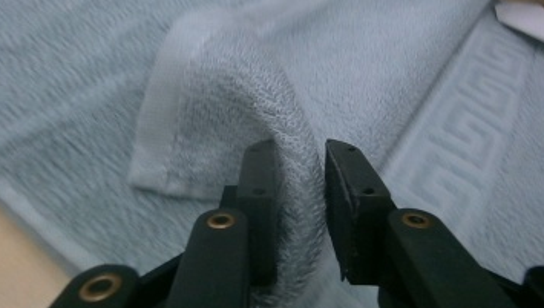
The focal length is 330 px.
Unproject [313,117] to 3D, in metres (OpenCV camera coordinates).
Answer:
(0.021, -0.018, 0.167)

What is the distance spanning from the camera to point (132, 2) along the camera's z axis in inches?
8.00

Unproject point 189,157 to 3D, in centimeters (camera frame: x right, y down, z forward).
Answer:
(-3.0, 0.1, 11.9)

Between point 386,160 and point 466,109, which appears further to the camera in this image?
point 466,109

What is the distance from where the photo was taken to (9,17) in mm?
178

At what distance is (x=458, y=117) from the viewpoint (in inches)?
7.74

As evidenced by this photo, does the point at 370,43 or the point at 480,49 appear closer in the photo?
the point at 370,43

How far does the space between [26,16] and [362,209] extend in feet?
0.69

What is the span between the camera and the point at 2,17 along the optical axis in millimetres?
177

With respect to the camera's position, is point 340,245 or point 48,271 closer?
point 340,245

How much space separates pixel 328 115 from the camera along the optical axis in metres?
0.17

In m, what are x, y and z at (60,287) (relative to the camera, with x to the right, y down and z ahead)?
(-0.074, 0.046, 0.115)

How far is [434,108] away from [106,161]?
17.8 cm

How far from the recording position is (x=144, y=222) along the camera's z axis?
0.12m

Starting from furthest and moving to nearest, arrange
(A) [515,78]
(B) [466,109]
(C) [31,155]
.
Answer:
(A) [515,78] > (B) [466,109] > (C) [31,155]

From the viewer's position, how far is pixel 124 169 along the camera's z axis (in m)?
0.14

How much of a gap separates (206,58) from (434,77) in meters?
0.17

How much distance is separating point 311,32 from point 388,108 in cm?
6.8

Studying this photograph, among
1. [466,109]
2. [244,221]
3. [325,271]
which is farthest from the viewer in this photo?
[466,109]

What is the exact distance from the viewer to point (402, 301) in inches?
2.63

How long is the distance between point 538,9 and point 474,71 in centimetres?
12.8

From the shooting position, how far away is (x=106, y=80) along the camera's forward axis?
6.56 inches
